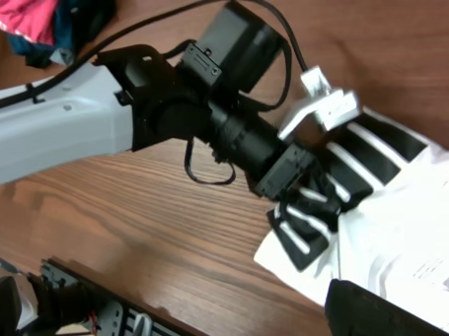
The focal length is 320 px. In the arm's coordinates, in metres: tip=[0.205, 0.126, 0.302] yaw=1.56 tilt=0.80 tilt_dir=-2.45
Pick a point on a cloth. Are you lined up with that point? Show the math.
Cloth: pixel (407, 233)
Going straight down, the gripper lands at: (335, 244)
Error right in the picture ≈ 0.065 m
Error up in the picture ≈ 0.014 m
Picture right, in the arm's axes = (cos(yaw), sin(yaw)) = (cos(1.56), sin(1.56)) = (0.011, 1.000)
Picture up, in the arm's axes = (-sin(yaw), cos(yaw)) = (-1.000, 0.011)
Move = error right · picture right + error up · picture up = 0.065 · (0.011, 1.000) + 0.014 · (-1.000, 0.011) = (-0.013, 0.065) m
Goal = tip + move = (0.205, 0.126) + (-0.013, 0.065) = (0.192, 0.191) m
Length of the move = √((-0.013)² + 0.065²) = 0.066 m
Lined up (within 0.02 m)? 0.066 ≥ 0.02, so no
